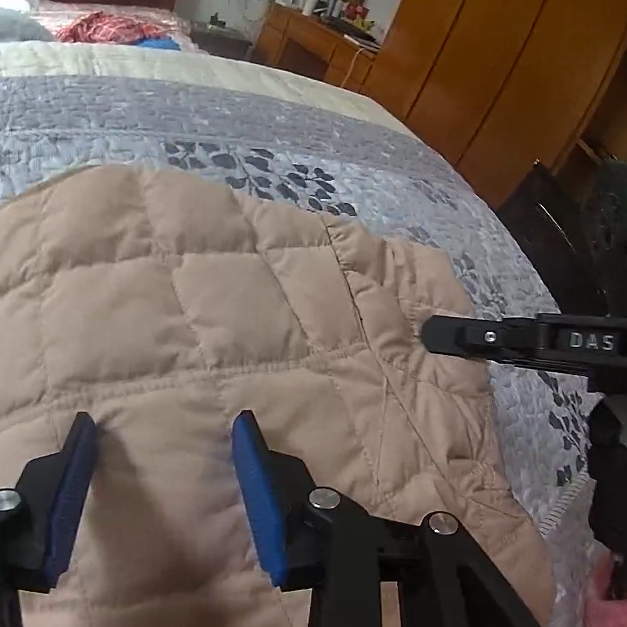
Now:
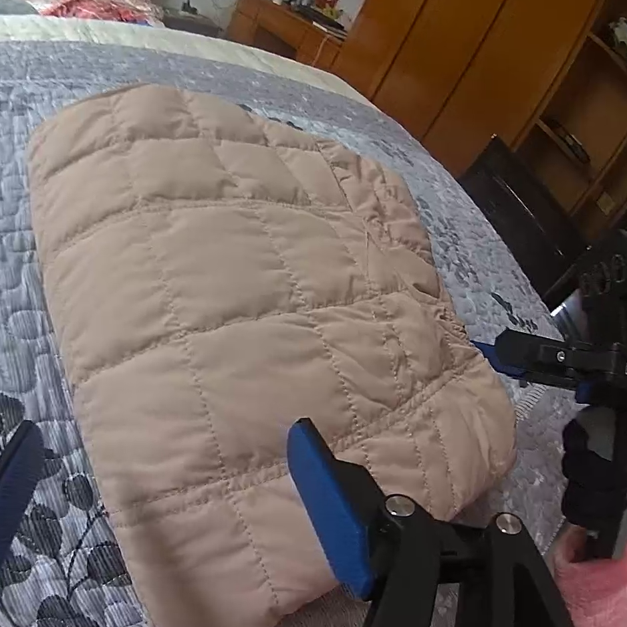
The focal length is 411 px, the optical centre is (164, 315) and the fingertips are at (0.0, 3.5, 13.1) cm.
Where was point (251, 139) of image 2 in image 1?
[230, 244]
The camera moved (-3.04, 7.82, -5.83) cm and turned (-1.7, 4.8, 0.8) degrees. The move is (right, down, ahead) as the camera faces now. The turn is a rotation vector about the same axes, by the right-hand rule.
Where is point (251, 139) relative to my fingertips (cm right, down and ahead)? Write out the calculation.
In image 1: (230, 244)
Lens distortion: too large to triangulate
Depth: about 23.7 cm
Right of the camera: about 5.4 cm
Down from the camera: about -11.0 cm
From the fingertips = (right, down, depth) - fingertips = (5.4, -11.0, 23.7) - (0.0, 3.5, 13.1) = (5.4, -14.5, 10.6) cm
Would closing now pinch that exact spot? no
